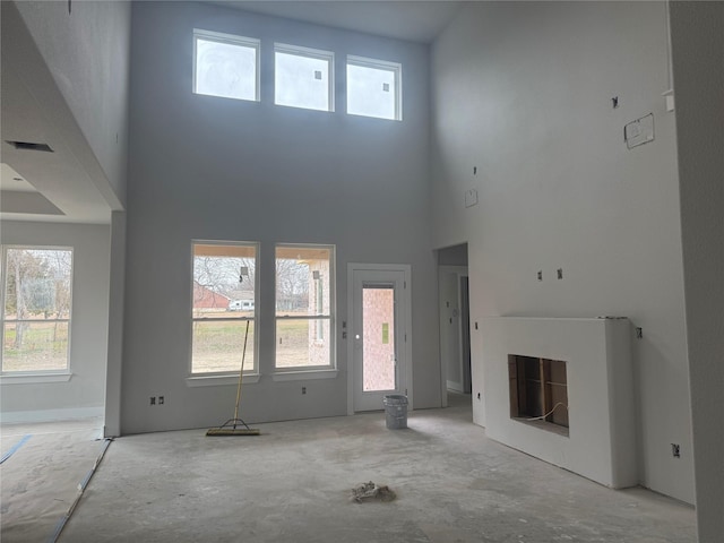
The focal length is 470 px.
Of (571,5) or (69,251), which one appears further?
(69,251)

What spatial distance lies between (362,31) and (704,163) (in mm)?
6984

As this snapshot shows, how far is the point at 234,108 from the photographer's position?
6.43m

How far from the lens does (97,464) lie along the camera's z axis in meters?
4.48

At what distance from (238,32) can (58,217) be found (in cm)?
357

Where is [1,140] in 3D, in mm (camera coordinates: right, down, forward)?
(-2644, -959, 3445)

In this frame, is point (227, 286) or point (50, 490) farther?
point (227, 286)

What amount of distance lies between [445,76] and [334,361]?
178 inches

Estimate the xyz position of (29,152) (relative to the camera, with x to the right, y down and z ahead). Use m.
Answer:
(-2.59, -0.93, 3.66)

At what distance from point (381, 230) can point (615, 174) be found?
348 cm

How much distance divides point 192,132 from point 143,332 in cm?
266

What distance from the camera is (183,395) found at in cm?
591

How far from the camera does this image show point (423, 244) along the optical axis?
23.7 feet

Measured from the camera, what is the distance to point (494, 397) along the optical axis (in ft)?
17.3

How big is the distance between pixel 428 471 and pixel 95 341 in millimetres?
5178

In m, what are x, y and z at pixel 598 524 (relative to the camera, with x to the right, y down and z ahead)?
(1.59, 1.70, 3.15)

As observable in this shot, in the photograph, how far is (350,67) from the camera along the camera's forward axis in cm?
718

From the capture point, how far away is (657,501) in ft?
11.5

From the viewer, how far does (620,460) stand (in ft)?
12.5

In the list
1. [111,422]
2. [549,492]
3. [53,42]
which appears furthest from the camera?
[111,422]

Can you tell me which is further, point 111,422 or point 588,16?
point 111,422

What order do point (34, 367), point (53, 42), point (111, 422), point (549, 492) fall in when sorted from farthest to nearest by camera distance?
point (34, 367) > point (111, 422) > point (549, 492) > point (53, 42)

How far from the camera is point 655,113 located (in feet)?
12.4
